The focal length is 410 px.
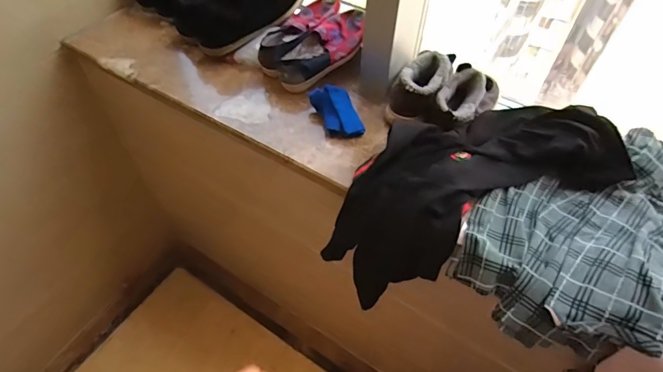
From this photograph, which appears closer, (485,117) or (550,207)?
(550,207)

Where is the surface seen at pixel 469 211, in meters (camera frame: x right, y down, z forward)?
(0.232, 0.043, 0.680)

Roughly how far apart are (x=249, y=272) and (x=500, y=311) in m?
1.405

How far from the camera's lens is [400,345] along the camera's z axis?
170.9cm

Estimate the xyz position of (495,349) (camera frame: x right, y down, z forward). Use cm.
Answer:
(61.8, 61.6, 152.7)

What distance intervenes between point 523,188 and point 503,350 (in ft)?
3.393

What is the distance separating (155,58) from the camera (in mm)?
1198

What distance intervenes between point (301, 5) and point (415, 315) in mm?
1285

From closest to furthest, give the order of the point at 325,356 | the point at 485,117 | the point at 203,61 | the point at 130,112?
the point at 485,117 → the point at 203,61 → the point at 130,112 → the point at 325,356

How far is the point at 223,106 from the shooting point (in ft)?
2.956

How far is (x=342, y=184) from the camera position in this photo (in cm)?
73.5

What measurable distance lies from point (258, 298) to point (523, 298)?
1.434 m

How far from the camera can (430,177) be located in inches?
25.75

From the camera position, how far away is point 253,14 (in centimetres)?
104.7

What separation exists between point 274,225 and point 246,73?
3.111ft

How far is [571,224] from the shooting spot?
0.666 meters

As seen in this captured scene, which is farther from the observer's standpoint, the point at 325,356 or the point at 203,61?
the point at 325,356

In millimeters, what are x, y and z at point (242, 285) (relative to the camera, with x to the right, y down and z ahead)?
(-409, 460, 1869)

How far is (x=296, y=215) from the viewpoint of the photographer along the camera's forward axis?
1.816m

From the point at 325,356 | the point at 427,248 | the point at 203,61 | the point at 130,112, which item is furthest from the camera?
the point at 325,356

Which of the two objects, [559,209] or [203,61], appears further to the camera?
[203,61]

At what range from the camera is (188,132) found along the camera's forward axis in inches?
65.48

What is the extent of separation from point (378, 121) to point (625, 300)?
50.6 centimetres
